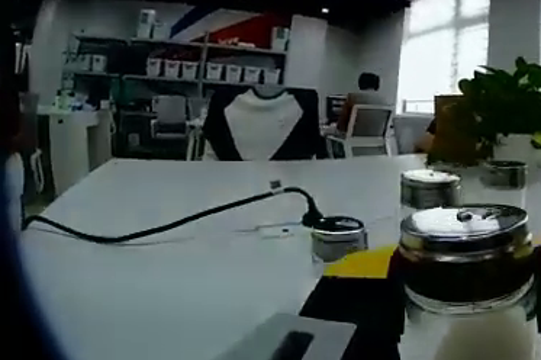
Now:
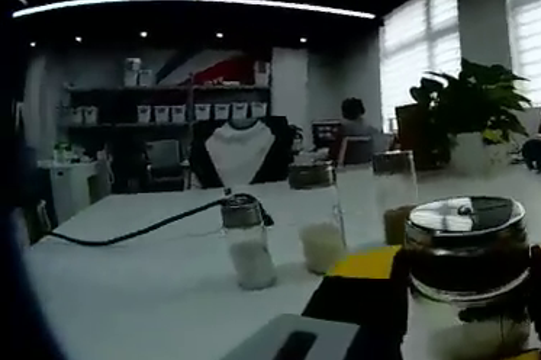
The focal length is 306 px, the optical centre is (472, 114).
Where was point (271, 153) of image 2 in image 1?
[298, 128]
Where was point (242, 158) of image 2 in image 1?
[264, 130]
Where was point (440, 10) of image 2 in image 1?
out of view
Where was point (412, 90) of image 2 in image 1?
[461, 83]
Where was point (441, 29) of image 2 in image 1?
[470, 18]
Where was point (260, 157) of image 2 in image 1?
[284, 131]
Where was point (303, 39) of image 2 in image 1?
[325, 10]
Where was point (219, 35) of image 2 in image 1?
out of view
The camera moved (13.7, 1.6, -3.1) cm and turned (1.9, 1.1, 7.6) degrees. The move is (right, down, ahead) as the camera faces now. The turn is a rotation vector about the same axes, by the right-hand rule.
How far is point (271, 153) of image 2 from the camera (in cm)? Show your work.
Match in image 1: (298, 128)
Lens distortion: too large to triangulate
Estimated depth ~ 96.2 cm
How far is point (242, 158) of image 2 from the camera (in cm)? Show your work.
Match in image 1: (264, 130)
Lens distortion: too large to triangulate
Estimated depth ~ 90.6 cm
